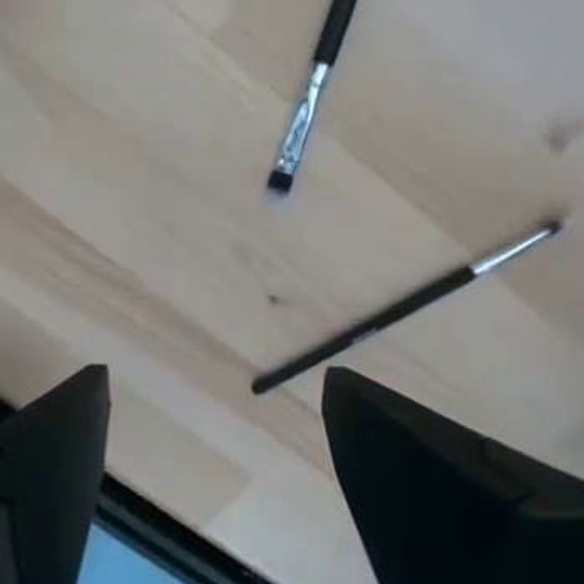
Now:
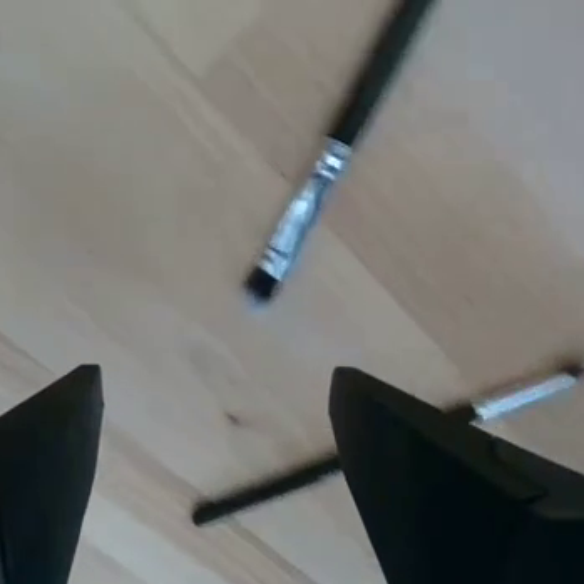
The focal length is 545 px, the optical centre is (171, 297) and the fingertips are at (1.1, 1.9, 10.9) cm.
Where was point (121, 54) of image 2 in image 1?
[157, 28]
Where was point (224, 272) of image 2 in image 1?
[250, 180]
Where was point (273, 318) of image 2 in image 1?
[292, 211]
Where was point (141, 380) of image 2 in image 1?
[199, 274]
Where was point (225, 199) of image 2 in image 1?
[243, 124]
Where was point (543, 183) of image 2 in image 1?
[490, 72]
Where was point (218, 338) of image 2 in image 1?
[252, 233]
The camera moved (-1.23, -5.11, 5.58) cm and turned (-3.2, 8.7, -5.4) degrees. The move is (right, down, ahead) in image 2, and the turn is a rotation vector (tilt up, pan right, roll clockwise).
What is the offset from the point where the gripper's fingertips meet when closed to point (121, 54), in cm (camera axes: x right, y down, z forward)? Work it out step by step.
Same point in image 1: (157, 28)
Lens distortion: small
Corrected for the turn = (157, 28) rotated by (3.2, -8.7, 5.4) degrees = (100, -19)
Disparity in y = -19 - 54 = -73 px
Pixels from centre = -19 - 297 = -316 px
Depth = (focal length * move down - pixels from centre * move ahead) / disparity = (545 * (-5.11) - (-316) * 5.58) / (-73) = (-2784.95 - (-1763.28)) / (-73) = -1021.67 / (-73) = 14.0 cm
Right of the camera = (x - centre x) * depth / focal length = (121 - 171) * 14.0 / 545 = -1.3 cm
Down from the camera = (y - centre y) * depth / focal length = (54 - 297) * 14.0 / 545 = -6.2 cm
From the fingertips = (right, down, depth) - fingertips = (-1.3, -6.2, 14.0) - (1.1, 1.9, 10.9) = (-2.4, -8.1, 3.1) cm
Would the fingertips close on that exact spot? no
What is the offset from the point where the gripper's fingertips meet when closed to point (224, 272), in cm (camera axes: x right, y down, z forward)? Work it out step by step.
Same point in image 1: (250, 180)
Lens distortion: small
Corrected for the turn = (250, 180) rotated by (3.2, -8.7, 5.4) degrees = (179, 153)
Disparity in y = 153 - 272 = -119 px
Pixels from centre = 153 - 297 = -144 px
Depth = (focal length * move down - pixels from centre * move ahead) / disparity = (545 * (-5.11) - (-144) * 5.58) / (-119) = (-2784.95 - (-803.52)) / (-119) = -1981.43 / (-119) = 16.7 cm
Right of the camera = (x - centre x) * depth / focal length = (224 - 171) * 16.7 / 545 = 1.6 cm
Down from the camera = (y - centre y) * depth / focal length = (272 - 297) * 16.7 / 545 = -0.8 cm
From the fingertips = (right, down, depth) - fingertips = (1.6, -0.8, 16.7) - (1.1, 1.9, 10.9) = (0.5, -2.7, 5.8) cm
Would the fingertips close on that exact spot? no
